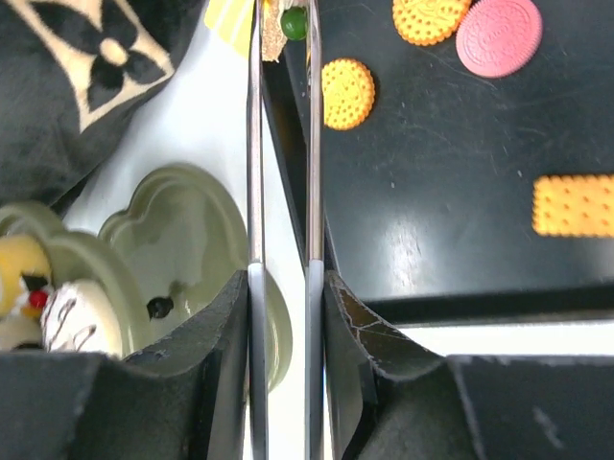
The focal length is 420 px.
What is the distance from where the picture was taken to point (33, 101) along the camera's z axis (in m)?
0.304

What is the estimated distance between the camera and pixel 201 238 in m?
0.404

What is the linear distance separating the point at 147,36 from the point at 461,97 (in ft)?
0.806

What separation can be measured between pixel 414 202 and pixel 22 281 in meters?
0.294

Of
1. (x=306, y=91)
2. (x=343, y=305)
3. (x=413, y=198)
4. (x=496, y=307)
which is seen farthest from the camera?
(x=306, y=91)

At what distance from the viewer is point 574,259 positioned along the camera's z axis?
0.802ft

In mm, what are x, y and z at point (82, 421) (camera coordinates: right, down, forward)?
(-17, 15, 31)

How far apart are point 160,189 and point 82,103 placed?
0.114 metres

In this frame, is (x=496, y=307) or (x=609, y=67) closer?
(x=609, y=67)

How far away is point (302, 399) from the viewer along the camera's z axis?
373 millimetres

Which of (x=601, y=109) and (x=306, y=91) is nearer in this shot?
(x=601, y=109)

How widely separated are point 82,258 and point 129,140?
0.218m

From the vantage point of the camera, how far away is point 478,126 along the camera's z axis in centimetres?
26.2

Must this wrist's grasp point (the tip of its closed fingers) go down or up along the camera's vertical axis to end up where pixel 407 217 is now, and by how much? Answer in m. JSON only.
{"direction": "up", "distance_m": 0.026}

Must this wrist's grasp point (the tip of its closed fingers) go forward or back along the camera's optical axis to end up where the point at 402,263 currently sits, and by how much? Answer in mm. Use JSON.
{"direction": "forward", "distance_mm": 151}

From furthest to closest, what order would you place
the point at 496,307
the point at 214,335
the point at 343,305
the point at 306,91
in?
1. the point at 306,91
2. the point at 496,307
3. the point at 343,305
4. the point at 214,335

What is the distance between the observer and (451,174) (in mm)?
274

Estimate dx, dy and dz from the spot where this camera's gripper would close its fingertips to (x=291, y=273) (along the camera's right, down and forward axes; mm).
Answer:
(-7, 20, 209)

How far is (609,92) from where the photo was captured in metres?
0.225

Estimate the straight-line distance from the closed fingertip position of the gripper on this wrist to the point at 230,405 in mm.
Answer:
72

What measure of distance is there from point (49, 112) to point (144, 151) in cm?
12.3

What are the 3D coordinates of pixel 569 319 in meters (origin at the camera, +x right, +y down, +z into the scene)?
(0.146, 0.050, 0.234)

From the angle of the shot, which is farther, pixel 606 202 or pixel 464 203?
pixel 464 203

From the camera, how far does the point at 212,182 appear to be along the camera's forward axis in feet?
1.253

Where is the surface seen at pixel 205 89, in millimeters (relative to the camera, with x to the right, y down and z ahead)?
(-94, -130, 379)

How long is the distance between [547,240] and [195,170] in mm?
293

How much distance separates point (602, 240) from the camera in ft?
0.774
